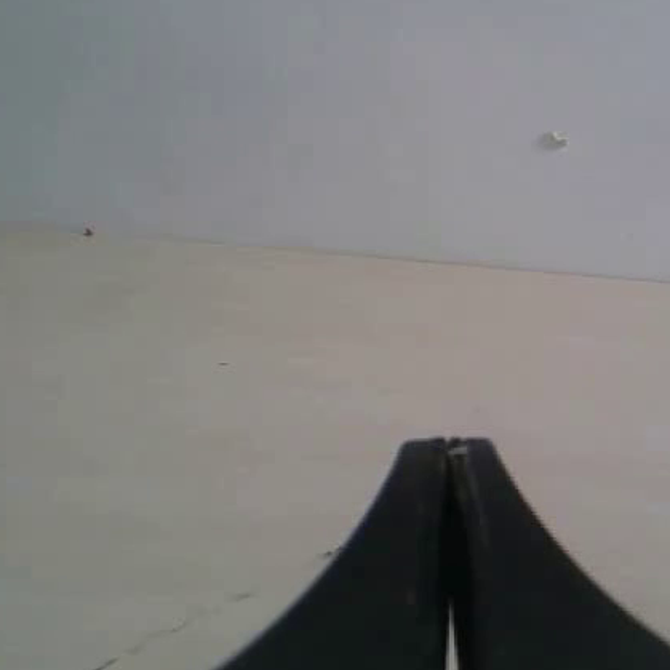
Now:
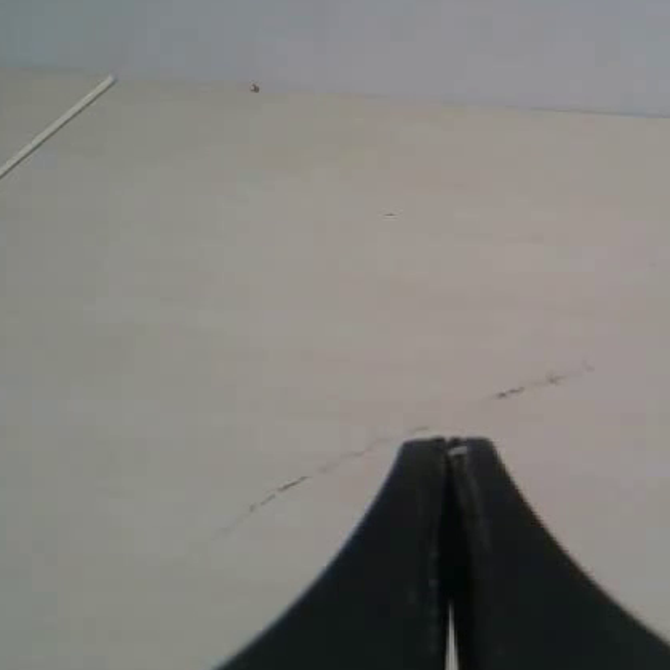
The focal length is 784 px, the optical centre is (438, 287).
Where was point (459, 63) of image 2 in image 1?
[301, 213]
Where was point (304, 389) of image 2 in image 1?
[119, 559]
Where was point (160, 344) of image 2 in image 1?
out of view
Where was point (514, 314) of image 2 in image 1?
[344, 466]
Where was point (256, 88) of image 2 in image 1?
[89, 232]
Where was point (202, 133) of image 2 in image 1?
[28, 278]
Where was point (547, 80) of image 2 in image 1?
[384, 231]
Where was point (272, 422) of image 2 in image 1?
[80, 600]
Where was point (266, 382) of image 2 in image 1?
[77, 554]
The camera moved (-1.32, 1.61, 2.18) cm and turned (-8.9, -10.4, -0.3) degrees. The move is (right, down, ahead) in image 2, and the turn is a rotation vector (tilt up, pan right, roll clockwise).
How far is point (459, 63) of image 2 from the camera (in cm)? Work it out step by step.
Match in image 1: (301, 213)
Lens distortion: small
Without the rotation = (301, 213) rotated by (8.9, 10.4, 0.3) degrees = (444, 89)
Parallax in y = 89 - 63 = 26 px
Pixels from centre = 89 - 287 = -198 px
Depth = (focal length * move down - pixels from centre * move ahead) / parallax = (784 * 1.61 - (-198) * 2.18) / 26 = (1262.24 - (-431.64)) / 26 = 1693.88 / 26 = 65.1 cm
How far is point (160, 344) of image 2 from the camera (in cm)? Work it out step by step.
Match in image 1: out of view, so can't triangulate
Depth by eye: about 40.4 cm
